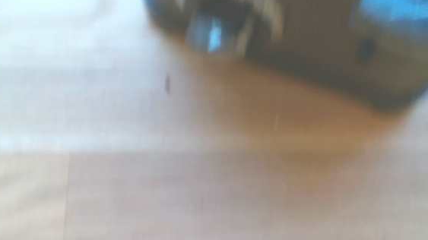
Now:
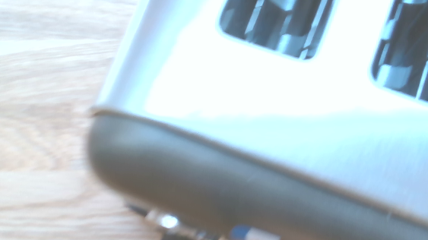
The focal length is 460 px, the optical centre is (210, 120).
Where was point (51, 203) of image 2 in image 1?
[62, 21]
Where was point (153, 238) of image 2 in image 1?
[178, 60]
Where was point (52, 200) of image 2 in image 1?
[64, 18]
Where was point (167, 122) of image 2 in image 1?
out of view
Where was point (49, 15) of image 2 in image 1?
out of view
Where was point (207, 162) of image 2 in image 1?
out of view
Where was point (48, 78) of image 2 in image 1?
out of view
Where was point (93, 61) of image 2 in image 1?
out of view
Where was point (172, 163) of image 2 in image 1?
out of view
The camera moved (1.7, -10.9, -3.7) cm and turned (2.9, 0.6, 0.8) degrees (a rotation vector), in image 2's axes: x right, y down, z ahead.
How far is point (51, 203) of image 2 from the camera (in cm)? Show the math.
Match in image 1: (62, 21)
Lens distortion: small
Corrected for the turn = (62, 21) rotated by (-2.9, -0.6, -0.8) degrees = (57, 47)
Parallax in y = 47 - 203 = -156 px
Pixels from centre = 47 - 120 = -73 px
Depth = (focal length * move down - pixels from centre * move ahead) / parallax = (460 * (-10.9) - (-73) * (-3.7)) / (-156) = (-5014 - 270.1) / (-156) = -5284.1 / (-156) = 33.9 cm
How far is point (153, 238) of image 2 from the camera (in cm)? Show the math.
Match in image 1: (178, 60)
Lens distortion: small
Corrected for the turn = (178, 60) rotated by (-2.9, -0.6, -0.8) degrees = (173, 84)
Parallax in y = 84 - 238 = -154 px
Pixels from centre = 84 - 120 = -36 px
Depth = (focal length * move down - pixels from centre * move ahead) / parallax = (460 * (-10.9) - (-36) * (-3.7)) / (-154) = (-5014 - 133.2) / (-154) = -5147.2 / (-154) = 33.4 cm
